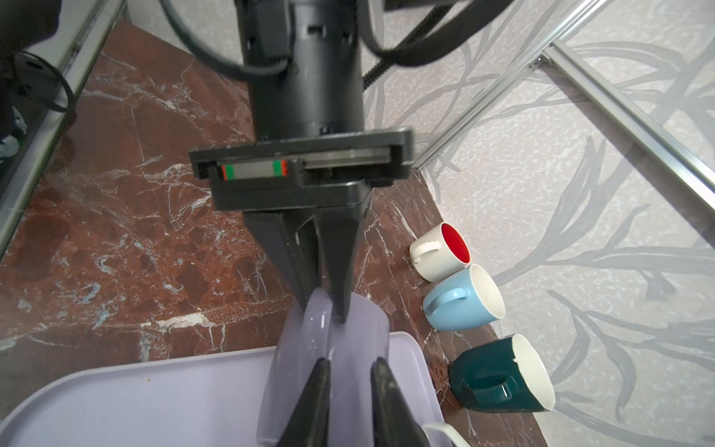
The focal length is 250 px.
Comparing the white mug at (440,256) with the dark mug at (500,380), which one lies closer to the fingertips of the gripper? the dark mug
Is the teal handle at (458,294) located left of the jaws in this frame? no
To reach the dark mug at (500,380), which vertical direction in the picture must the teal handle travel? down
